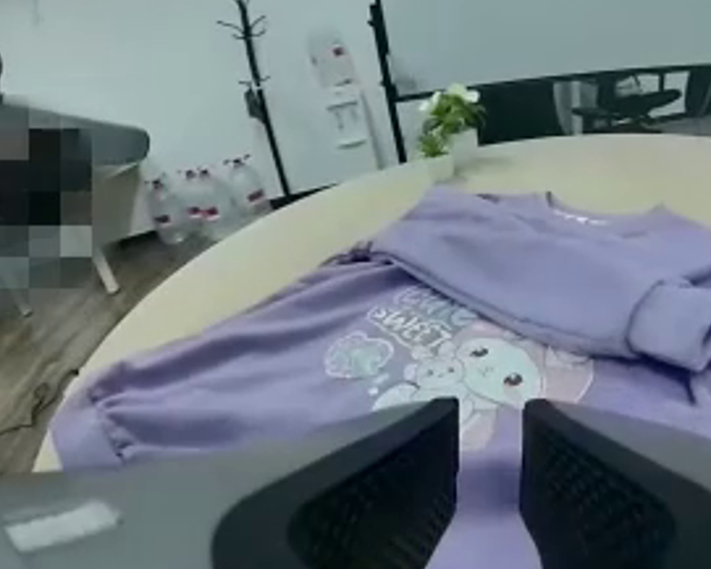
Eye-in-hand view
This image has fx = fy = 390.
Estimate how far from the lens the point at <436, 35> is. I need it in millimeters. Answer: 1034 millimeters.
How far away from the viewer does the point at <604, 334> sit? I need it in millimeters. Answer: 198 millimeters.
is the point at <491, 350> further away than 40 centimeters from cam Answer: No.
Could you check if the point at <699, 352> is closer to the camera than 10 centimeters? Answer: No.
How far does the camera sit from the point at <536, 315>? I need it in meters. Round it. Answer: 0.25 meters.
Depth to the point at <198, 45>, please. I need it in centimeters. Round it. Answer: 272 centimeters.
